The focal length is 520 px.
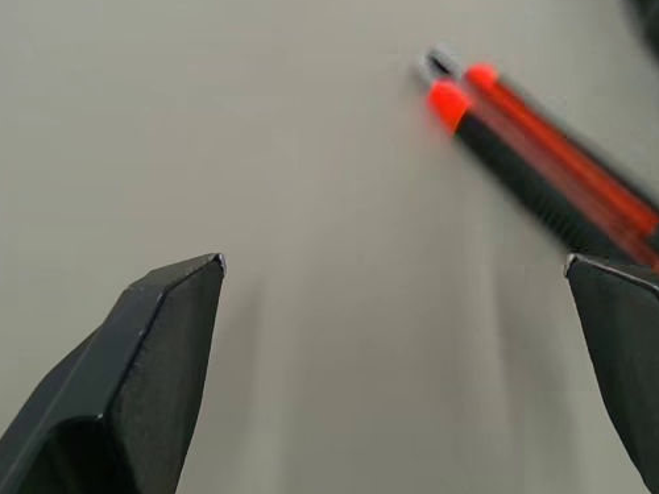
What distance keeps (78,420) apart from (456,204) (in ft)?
0.453

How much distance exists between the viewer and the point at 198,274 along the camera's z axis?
3.55 inches

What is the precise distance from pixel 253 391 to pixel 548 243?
104mm

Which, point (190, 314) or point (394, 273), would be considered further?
point (394, 273)

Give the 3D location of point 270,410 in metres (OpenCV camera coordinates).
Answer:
(-0.015, 0.042, 0.134)

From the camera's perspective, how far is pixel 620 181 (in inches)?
6.72

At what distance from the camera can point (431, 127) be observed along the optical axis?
0.190 meters

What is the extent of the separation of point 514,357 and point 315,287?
2.36 inches

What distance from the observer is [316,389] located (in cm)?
13.8

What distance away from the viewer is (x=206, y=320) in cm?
9.5

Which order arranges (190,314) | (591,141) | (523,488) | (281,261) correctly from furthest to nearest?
(591,141) > (281,261) > (523,488) > (190,314)

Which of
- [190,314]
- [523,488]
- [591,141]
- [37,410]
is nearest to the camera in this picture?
[37,410]

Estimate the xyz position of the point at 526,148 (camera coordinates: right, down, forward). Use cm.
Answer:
(6.9, -3.5, 17.9)

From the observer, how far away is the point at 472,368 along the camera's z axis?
143 millimetres

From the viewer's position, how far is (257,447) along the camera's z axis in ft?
0.423

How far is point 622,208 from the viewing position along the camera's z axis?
0.165 metres

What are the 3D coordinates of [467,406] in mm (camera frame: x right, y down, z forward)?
(37, 43, 137)

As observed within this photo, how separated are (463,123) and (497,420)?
105mm

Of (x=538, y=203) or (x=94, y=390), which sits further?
(x=538, y=203)

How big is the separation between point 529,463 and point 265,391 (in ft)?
0.228

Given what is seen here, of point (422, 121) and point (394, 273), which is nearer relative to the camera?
point (394, 273)

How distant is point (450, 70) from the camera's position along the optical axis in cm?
20.3

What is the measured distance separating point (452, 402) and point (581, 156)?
0.099 m
